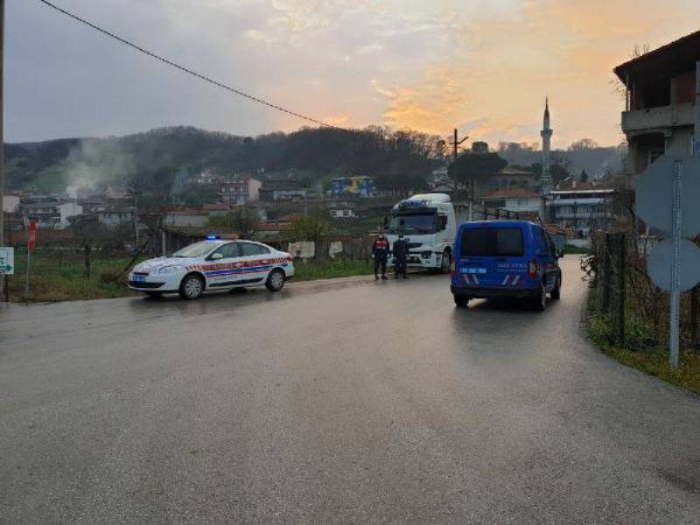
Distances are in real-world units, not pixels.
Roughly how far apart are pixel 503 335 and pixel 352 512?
23.1 ft

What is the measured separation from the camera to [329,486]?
13.3ft

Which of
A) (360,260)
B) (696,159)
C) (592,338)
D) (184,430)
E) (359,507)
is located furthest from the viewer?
(360,260)

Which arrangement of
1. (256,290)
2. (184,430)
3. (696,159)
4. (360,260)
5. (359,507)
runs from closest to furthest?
(359,507)
(184,430)
(696,159)
(256,290)
(360,260)

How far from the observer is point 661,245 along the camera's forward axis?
7363 millimetres

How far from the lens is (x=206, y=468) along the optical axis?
4359 mm

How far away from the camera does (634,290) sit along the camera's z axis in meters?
9.87

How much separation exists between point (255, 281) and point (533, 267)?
307 inches

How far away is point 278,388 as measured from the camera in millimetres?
6637

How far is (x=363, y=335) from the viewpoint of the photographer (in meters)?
10.1

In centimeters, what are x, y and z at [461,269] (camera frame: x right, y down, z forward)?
(246, 14, 1377)

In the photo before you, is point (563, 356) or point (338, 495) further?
point (563, 356)

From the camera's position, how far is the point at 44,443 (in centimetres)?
488

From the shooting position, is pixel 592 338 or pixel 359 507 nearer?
pixel 359 507

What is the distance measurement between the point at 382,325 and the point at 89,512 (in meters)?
7.78

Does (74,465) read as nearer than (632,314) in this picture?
Yes

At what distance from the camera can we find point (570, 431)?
17.1 feet

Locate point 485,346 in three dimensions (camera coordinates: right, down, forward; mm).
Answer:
(2000, 1236, 9242)

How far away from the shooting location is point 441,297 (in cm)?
1602

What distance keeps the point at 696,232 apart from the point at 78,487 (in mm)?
6879

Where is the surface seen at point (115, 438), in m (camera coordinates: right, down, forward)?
(-1.86, 1.40, 4.98)

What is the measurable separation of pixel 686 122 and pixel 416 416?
3071 cm

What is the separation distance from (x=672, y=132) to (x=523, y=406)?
100 ft
